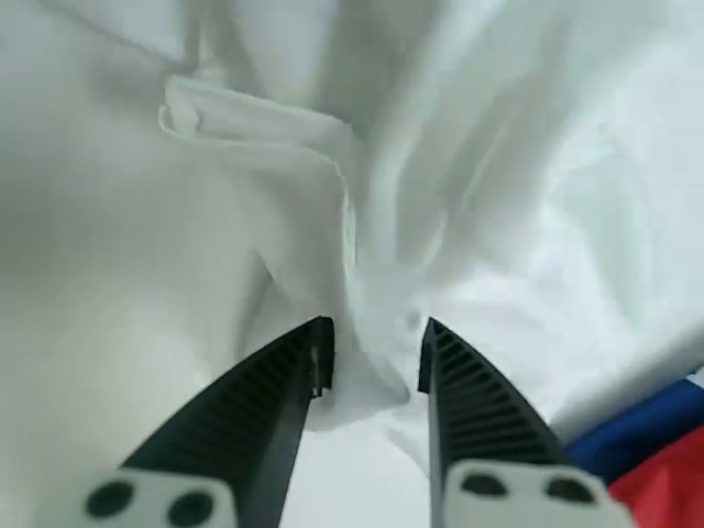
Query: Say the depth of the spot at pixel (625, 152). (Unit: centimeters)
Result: 18
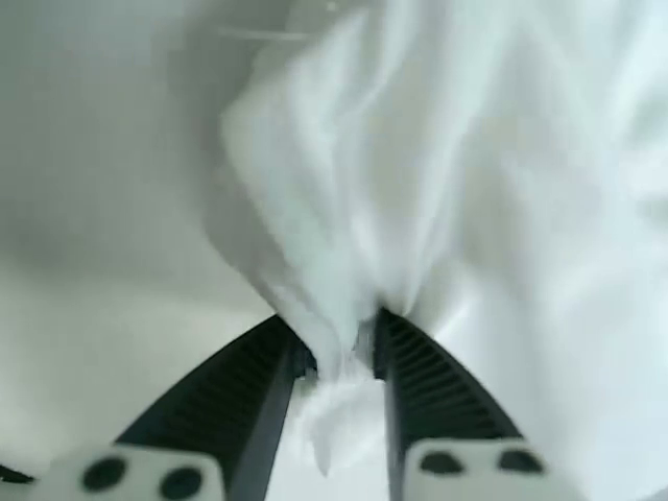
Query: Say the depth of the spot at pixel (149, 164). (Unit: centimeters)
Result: 11
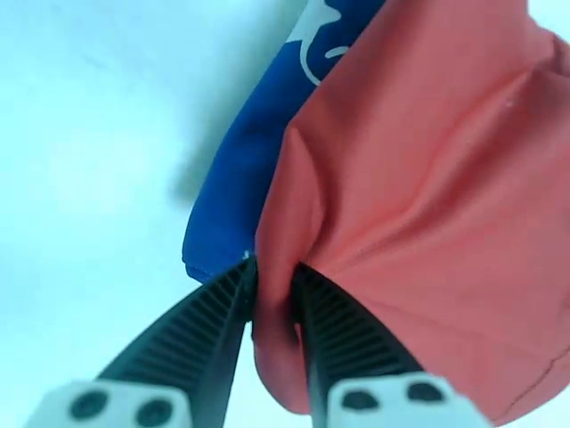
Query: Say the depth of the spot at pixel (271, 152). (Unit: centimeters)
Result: 15
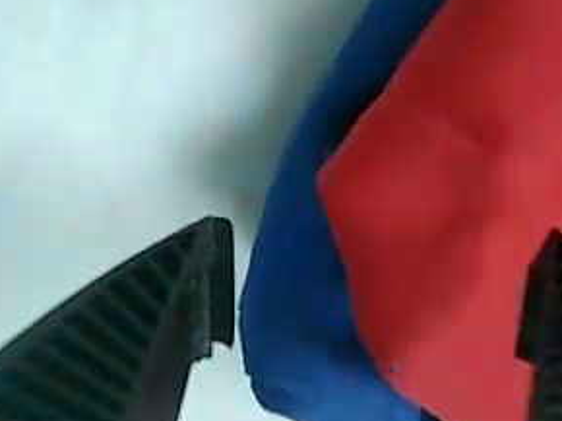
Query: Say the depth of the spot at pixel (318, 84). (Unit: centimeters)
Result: 16
